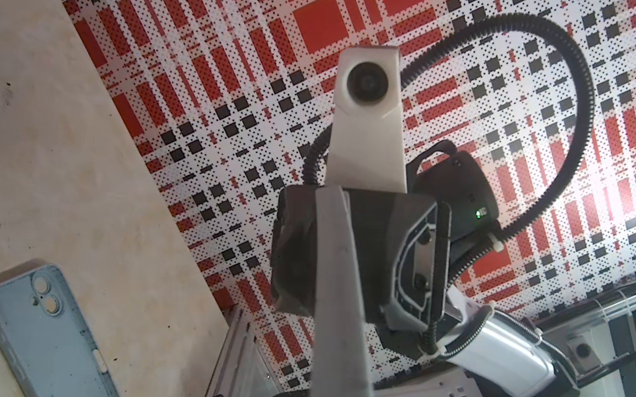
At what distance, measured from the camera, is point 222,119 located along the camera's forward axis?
2.231ft

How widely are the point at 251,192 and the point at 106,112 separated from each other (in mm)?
249

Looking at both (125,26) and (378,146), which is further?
(125,26)

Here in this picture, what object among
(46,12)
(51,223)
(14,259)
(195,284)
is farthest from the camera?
(195,284)

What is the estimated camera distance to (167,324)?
527 mm

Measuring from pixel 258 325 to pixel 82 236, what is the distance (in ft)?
1.355

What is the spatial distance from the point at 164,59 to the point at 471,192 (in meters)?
0.551

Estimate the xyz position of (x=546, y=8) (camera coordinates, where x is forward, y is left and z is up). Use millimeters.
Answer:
(639, -375, 291)

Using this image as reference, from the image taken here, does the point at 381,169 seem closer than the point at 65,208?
Yes

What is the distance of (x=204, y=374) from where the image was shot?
22.16 inches

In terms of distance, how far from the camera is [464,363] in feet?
1.287

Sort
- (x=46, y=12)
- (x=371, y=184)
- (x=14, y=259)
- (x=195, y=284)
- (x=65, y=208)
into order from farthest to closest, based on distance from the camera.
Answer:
(x=195, y=284) → (x=46, y=12) → (x=65, y=208) → (x=14, y=259) → (x=371, y=184)

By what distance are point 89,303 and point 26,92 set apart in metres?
0.220

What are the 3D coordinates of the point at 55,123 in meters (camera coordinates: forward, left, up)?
(0.464, 0.293, 0.078)

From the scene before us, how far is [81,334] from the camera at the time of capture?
1.248 ft

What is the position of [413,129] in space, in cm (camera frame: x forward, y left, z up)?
(68.7, -16.7, 11.1)

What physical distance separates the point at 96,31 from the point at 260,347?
583 mm

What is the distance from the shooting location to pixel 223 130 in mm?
684

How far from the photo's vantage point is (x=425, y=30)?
64.7 cm

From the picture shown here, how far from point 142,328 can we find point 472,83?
0.598 m

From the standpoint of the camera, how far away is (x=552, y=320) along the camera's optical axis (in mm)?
780

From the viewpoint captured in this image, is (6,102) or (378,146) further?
(6,102)

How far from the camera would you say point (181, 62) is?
2.155 ft
